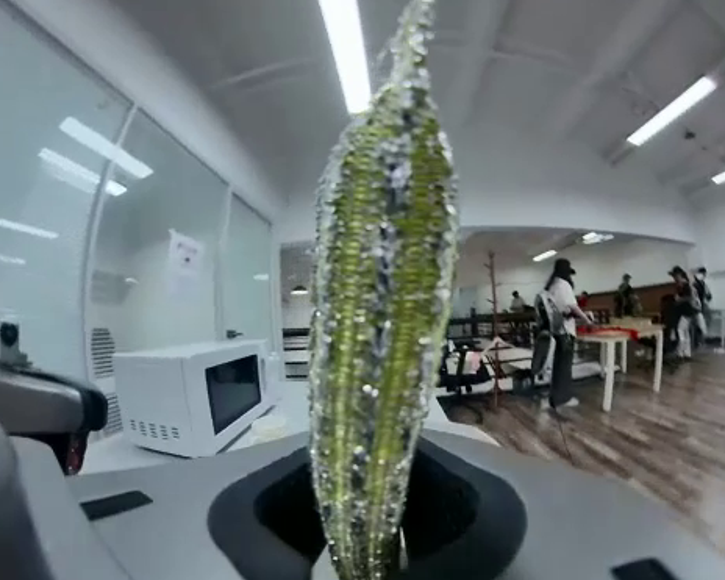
Operator: Given the spot at pixel (249, 440) and the spot at pixel (475, 216), return the one closer to the camera.
Robot: the spot at pixel (249, 440)
Operator: How far back from the lens is the spot at pixel (463, 96)? Roughly is fine.
Robot: roughly 7 ft
Operator: Check whether the spot at pixel (174, 361) lies at a greater depth than the spot at pixel (180, 147). Yes or no?
Robot: no
